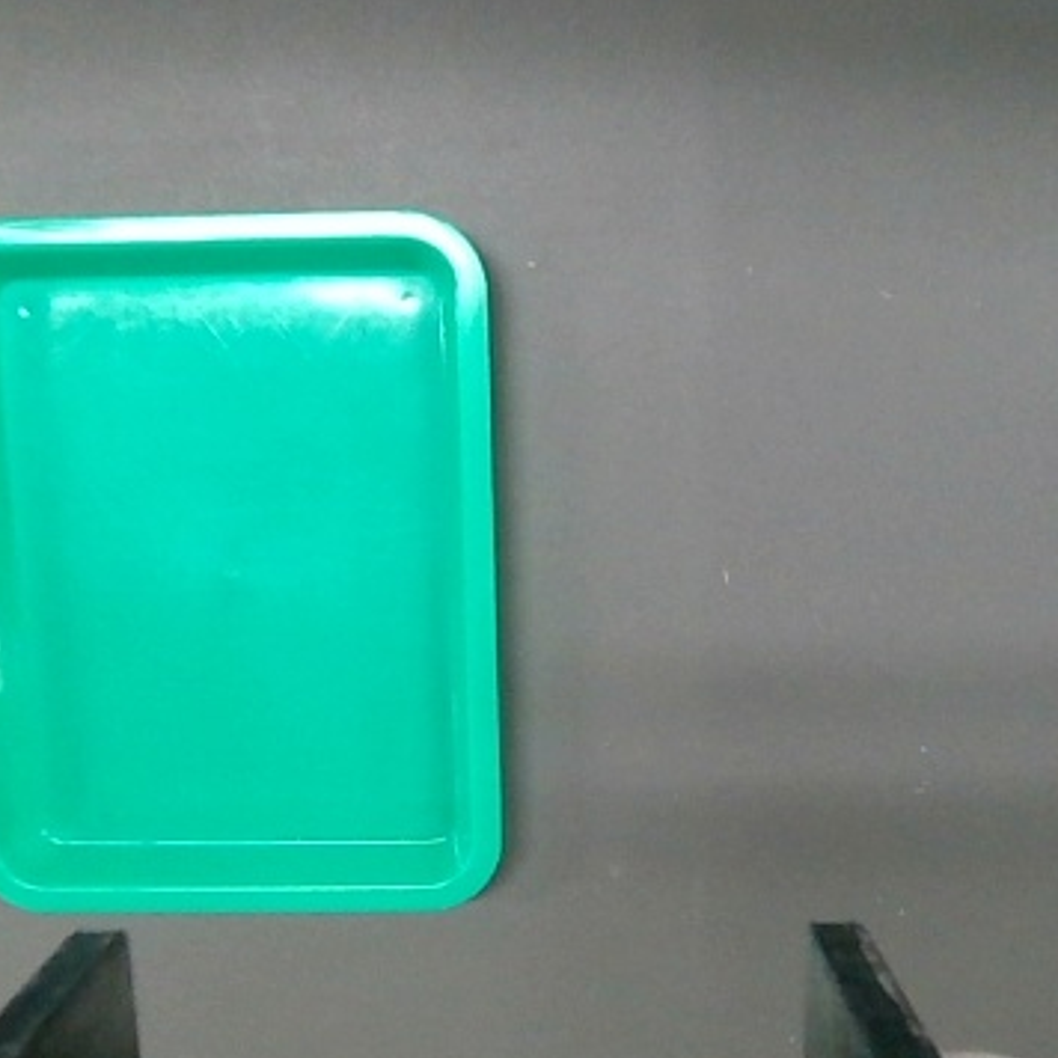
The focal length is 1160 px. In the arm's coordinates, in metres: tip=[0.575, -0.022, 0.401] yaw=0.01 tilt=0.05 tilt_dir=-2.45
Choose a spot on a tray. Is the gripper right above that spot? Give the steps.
Tray: at (212, 429)
Spot straight below the gripper: (556, 599)
Gap right in the picture ≈ -0.165 m
Gap up in the picture ≈ 0.086 m
Picture right, in the arm's axes = (cos(yaw), sin(yaw)) = (cos(0.01), sin(0.01)) = (1.000, 0.010)
Picture up, in the arm's axes = (-sin(yaw), cos(yaw)) = (-0.010, 1.000)
Move = gap right × picture right + gap up × picture up = -0.165 × (1.000, 0.010) + 0.086 × (-0.010, 1.000) = (-0.166, 0.084) m
Target = tip + move = (0.575, -0.022) + (-0.166, 0.084) = (0.409, 0.062) m
Distance to move = √((-0.166)² + 0.084²) = 0.186 m
Lined up (within 0.02 m)? 0.186 ≥ 0.02, so no
